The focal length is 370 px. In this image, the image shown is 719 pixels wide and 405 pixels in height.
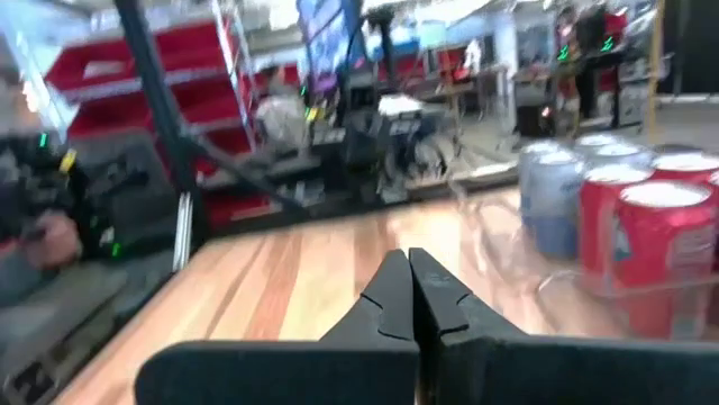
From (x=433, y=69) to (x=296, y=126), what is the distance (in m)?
3.882

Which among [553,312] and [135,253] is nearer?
[553,312]

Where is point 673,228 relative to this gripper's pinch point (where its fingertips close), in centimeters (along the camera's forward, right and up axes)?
(16.2, 22.2, 0.0)

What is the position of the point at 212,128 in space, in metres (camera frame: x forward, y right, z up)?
(2.624, -1.100, 0.547)

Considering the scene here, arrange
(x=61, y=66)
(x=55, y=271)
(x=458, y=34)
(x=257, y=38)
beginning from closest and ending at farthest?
(x=55, y=271)
(x=61, y=66)
(x=257, y=38)
(x=458, y=34)

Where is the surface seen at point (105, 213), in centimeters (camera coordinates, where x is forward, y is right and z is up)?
(82.1, -59.2, -1.9)

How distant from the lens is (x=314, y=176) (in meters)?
1.164

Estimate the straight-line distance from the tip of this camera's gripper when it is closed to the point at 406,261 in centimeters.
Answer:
1.4

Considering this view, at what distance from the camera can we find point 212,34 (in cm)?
242.6

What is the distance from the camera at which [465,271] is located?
1.547ft

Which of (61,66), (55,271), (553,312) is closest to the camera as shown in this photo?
(553,312)

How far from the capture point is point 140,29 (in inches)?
25.21

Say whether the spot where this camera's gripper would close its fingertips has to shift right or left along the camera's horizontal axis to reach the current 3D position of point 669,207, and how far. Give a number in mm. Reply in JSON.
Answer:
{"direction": "right", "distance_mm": 223}

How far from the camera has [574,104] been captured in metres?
5.142

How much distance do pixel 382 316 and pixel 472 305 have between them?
0.019 m

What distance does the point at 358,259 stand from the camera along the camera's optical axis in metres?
0.559

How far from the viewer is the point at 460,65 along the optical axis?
5773mm

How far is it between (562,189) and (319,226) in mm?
451

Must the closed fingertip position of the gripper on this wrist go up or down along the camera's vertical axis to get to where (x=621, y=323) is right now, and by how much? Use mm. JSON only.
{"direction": "down", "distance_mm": 88}

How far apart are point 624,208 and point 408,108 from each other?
0.372 meters

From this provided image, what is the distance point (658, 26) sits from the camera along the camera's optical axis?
4.874 meters

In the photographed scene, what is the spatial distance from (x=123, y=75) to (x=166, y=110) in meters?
2.282

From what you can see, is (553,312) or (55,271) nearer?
(553,312)

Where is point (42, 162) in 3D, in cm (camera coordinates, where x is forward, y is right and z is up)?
(67.4, -60.5, 7.9)

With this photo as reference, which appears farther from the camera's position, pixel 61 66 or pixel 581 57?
pixel 581 57

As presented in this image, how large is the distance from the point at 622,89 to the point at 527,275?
6.092 meters

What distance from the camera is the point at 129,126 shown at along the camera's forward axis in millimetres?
2616
